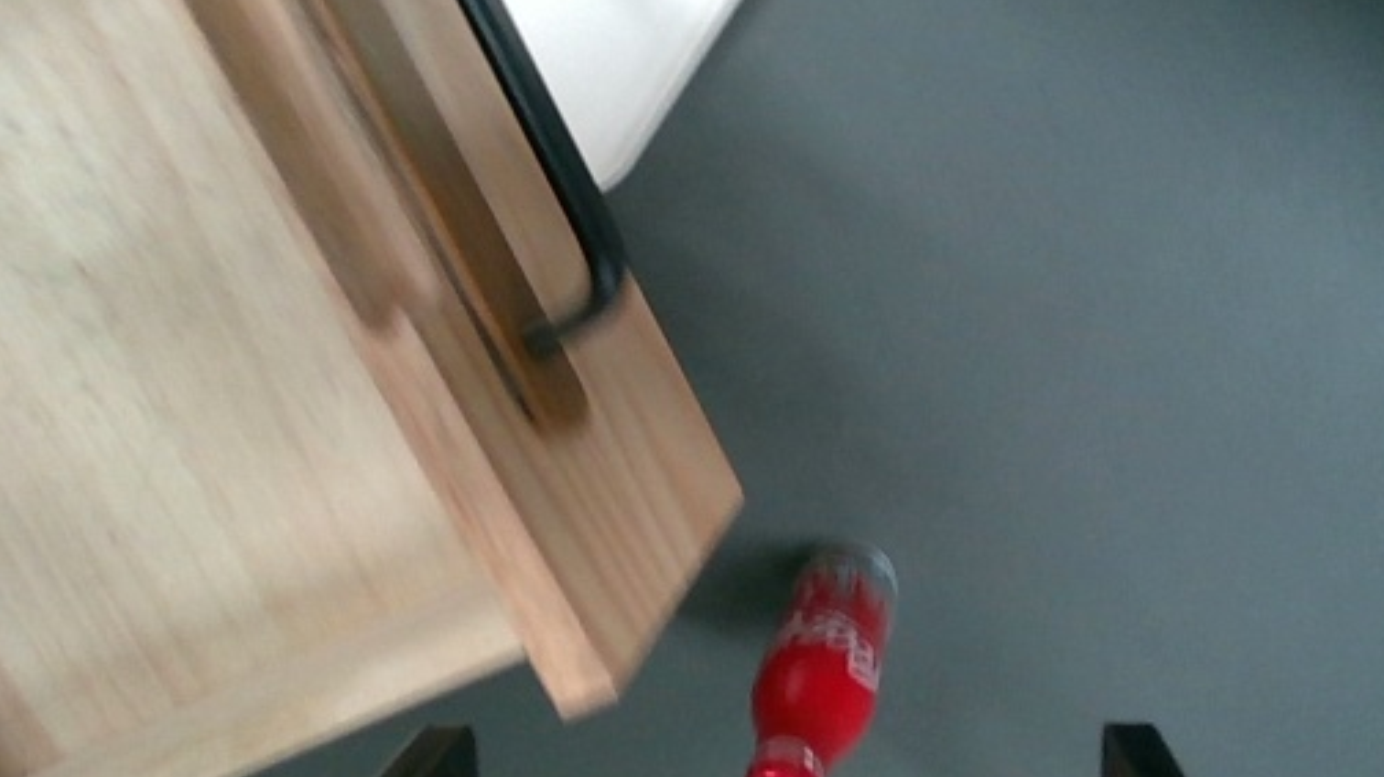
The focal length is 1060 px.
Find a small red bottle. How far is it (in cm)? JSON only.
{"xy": [811, 685], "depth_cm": 42.8}
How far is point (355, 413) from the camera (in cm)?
33.1
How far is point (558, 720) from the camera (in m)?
0.601
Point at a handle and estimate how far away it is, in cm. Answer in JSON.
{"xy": [520, 78], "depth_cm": 24.4}
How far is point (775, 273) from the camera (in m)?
0.522
